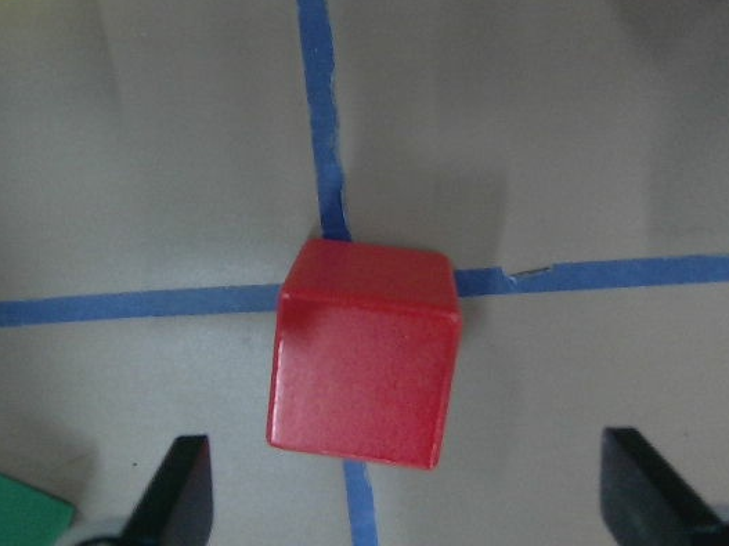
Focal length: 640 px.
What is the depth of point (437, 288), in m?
0.18
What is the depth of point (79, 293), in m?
0.23
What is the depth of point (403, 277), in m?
0.19
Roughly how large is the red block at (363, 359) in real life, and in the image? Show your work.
Actual size: about 6.5 cm
Edges: (351, 458), (379, 246)
Size in pixels = sqrt((379 - 351)^2 + (458 - 246)^2) = 214 px
